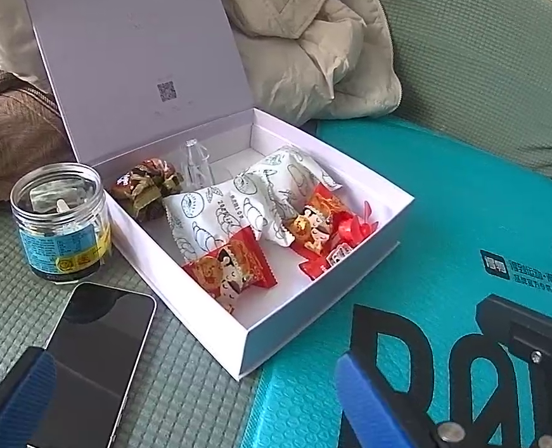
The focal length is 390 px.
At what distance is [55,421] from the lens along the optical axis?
20.9 centimetres

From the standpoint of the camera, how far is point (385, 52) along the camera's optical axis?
589 millimetres

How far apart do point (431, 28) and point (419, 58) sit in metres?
0.06

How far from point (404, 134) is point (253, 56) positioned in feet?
0.96

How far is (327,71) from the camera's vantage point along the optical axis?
0.51 meters

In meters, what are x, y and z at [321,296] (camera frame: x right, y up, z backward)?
(0.035, -0.054, -0.287)

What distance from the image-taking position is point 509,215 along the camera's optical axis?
50.7 cm

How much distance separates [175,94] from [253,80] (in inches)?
4.86

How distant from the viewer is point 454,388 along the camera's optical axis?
0.29 m

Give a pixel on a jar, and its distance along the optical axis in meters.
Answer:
(63, 225), 0.256 meters

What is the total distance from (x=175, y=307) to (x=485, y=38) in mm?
637

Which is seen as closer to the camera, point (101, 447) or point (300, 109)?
point (101, 447)

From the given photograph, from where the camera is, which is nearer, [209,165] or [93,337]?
[93,337]

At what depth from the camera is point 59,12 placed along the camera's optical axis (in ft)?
0.97

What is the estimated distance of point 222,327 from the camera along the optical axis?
0.787 feet

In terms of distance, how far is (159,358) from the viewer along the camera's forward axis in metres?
0.26

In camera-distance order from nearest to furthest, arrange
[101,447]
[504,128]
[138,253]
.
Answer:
[101,447] → [138,253] → [504,128]

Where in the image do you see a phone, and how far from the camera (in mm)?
(96, 371), 241 mm

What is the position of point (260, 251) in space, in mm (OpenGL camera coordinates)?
(-13, -23, -322)
